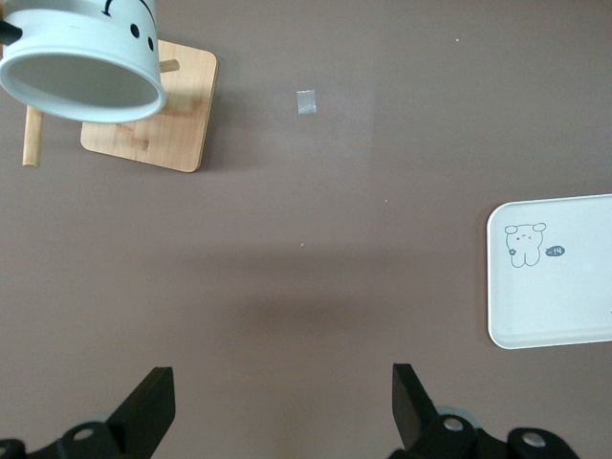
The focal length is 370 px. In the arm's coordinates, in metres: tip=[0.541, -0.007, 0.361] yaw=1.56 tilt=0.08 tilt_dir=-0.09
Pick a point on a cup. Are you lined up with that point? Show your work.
Cup: pixel (77, 40)
Going straight down, the gripper lands at: (303, 234)
Offset right in the picture ≈ -0.120 m
Offset up in the picture ≈ 0.165 m
Picture right, in the arm's axes = (cos(yaw), sin(yaw)) = (cos(1.56), sin(1.56)) = (0.011, 1.000)
Picture up, in the arm's axes = (-sin(yaw), cos(yaw)) = (-1.000, 0.011)
Move = offset right × picture right + offset up × picture up = -0.120 × (0.011, 1.000) + 0.165 × (-1.000, 0.011) = (-0.166, -0.118) m
Goal = tip + move = (0.541, -0.007) + (-0.166, -0.118) = (0.375, -0.125) m
Distance to move = √((-0.166)² + (-0.118)²) = 0.204 m
Lined up (within 0.02 m)? 0.204 ≥ 0.02, so no
